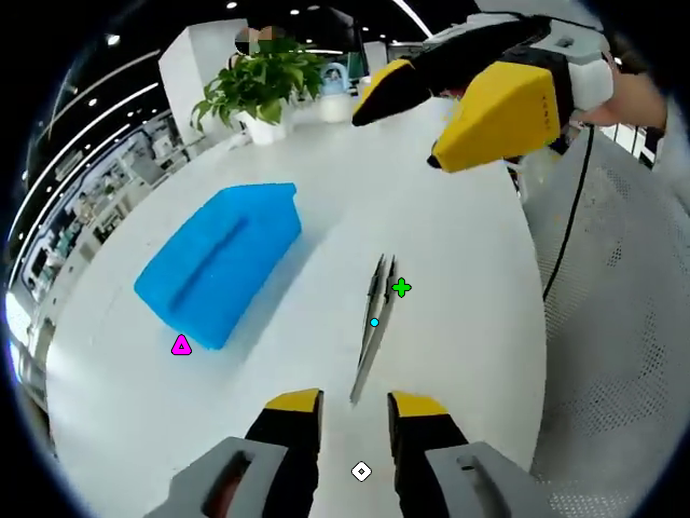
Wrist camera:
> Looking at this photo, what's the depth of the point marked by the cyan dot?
15.9 cm
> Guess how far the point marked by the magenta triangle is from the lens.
16.0 cm
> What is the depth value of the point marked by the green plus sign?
17.4 cm
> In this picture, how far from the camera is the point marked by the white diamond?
9.7 cm
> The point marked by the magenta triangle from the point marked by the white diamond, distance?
18.5 cm
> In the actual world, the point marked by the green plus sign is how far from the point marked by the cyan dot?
3.6 cm
